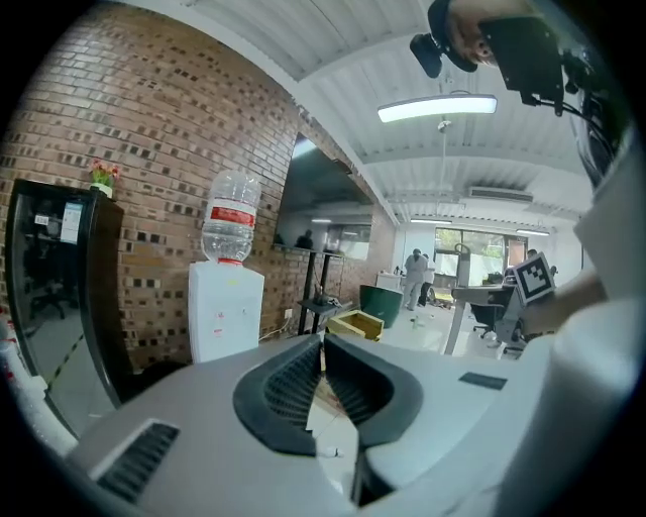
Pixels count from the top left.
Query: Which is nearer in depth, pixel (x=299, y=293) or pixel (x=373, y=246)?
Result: Pixel (x=299, y=293).
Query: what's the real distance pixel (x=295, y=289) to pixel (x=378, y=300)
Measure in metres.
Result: 1.40 metres.
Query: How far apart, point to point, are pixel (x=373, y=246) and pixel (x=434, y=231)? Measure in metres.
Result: 3.22 metres.
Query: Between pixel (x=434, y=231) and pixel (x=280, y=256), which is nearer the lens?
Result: Pixel (x=280, y=256).
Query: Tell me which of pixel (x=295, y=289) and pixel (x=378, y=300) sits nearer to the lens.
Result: Pixel (x=295, y=289).
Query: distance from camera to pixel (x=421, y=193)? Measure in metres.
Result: 3.53 metres.
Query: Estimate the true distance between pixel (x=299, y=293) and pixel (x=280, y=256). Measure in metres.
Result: 0.49 metres.
